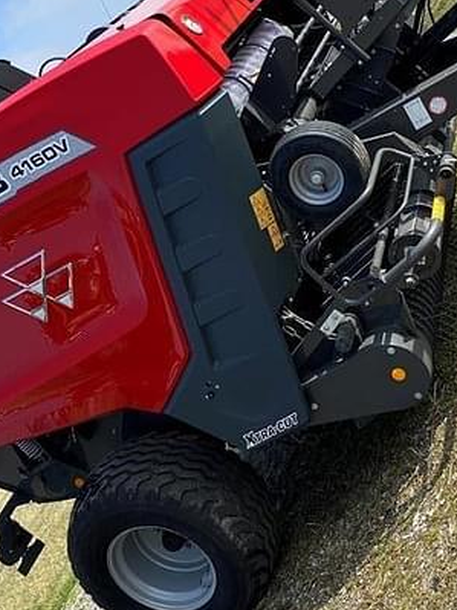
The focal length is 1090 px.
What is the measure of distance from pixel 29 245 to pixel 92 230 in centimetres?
34

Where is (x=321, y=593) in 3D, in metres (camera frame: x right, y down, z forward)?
(0.42, 1.29, 5.05)

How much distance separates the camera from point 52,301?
17.5ft

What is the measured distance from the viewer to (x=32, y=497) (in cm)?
624

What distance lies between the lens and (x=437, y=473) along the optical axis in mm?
4767

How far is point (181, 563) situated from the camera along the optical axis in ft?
19.2

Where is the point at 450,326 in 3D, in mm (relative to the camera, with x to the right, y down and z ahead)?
(1136, 108, 5619)

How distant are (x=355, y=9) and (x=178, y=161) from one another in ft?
4.09

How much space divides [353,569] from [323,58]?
8.75 ft

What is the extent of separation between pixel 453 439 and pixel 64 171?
2.14 meters

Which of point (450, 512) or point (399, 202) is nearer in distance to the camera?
point (450, 512)

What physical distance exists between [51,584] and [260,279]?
7.50 metres

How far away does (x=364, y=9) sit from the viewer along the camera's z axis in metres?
5.32

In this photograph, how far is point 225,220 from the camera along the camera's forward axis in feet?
16.3

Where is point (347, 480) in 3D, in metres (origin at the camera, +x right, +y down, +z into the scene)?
(0.60, 0.88, 5.59)

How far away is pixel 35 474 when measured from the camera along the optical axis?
613cm

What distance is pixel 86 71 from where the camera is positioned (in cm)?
500

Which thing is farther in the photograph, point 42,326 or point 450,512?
point 42,326

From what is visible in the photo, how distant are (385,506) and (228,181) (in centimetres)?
163

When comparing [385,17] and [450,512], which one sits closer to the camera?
[450,512]

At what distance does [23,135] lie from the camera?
514cm
